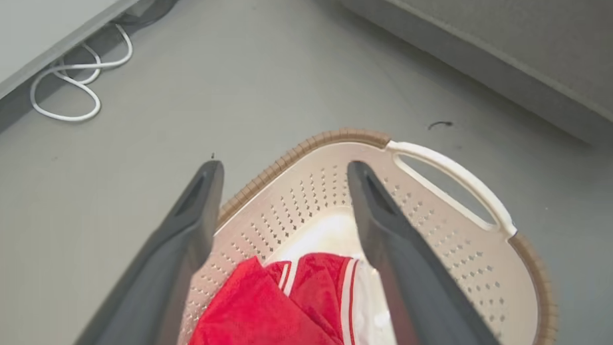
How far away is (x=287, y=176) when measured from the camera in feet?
0.962

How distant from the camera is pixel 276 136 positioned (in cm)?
46.9

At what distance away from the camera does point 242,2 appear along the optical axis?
0.588 meters

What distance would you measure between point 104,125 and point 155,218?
193mm

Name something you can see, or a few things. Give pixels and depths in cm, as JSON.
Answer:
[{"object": "clothing", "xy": [277, 330], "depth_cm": 31.3}, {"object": "basket", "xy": [449, 167], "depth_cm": 24.7}]

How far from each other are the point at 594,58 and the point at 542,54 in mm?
43

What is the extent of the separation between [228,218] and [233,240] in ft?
0.140

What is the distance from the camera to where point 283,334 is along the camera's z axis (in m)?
0.312

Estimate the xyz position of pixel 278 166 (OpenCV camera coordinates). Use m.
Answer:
(-0.024, -0.005, 0.278)

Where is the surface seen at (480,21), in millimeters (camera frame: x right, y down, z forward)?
(186, -161, 335)

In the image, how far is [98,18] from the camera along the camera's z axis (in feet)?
1.611

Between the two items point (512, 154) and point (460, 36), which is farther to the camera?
point (512, 154)

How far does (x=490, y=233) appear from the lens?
0.257 metres

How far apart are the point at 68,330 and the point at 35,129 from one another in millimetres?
324

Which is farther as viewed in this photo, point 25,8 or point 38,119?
point 38,119

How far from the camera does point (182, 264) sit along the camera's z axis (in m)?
0.076

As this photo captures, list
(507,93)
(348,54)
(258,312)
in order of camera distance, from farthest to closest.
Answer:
(348,54)
(507,93)
(258,312)

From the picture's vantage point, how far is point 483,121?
45.3cm
